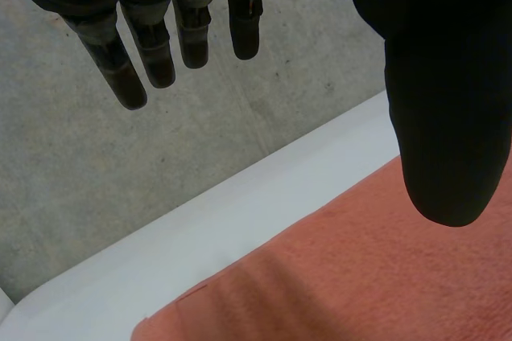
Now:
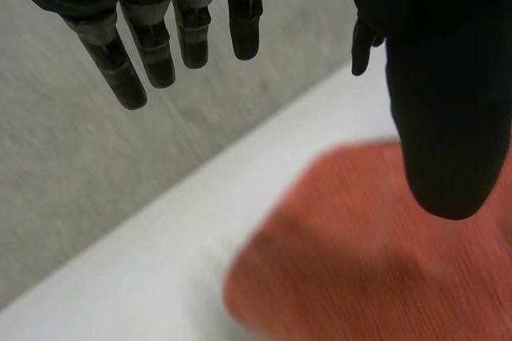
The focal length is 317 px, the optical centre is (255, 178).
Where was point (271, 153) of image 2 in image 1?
[338, 143]
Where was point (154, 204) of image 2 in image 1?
[218, 187]
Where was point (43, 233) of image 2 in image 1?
[117, 201]
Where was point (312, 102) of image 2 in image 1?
[377, 104]
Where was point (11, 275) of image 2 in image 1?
[86, 235]
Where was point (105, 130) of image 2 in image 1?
[182, 113]
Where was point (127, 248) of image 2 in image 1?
[195, 217]
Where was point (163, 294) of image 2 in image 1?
[239, 247]
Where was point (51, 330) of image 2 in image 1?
[128, 276]
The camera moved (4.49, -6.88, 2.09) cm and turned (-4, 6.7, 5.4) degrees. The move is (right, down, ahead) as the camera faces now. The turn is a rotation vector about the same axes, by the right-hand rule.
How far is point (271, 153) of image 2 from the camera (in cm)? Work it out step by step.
In image 1: (338, 143)
Lens distortion: small
With the camera's turn undone = (338, 143) rotated by (4, -6.7, -5.4) degrees = (295, 116)
Disparity in y = 116 − 153 = -37 px
Pixels from centre = 116 − 178 = -62 px
Depth = (focal length × move down − pixels from centre × move ahead) ÷ disparity = (317 × (-6.88) − (-62) × 2.09) ÷ (-37) = (-2180.96 − (-129.58)) ÷ (-37) = -2051.38 ÷ (-37) = 55.4 cm
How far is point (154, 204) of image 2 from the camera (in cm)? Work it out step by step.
In image 1: (218, 187)
Lens distortion: small
With the camera's turn undone = (218, 187) rotated by (4, -6.7, -5.4) degrees = (180, 170)
Disparity in y = 170 − 204 = -34 px
Pixels from centre = 170 − 178 = -8 px
Depth = (focal length × move down − pixels from centre × move ahead) ÷ disparity = (317 × (-6.88) − (-8) × 2.09) ÷ (-34) = (-2180.96 − (-16.72)) ÷ (-34) = -2164.24 ÷ (-34) = 63.7 cm
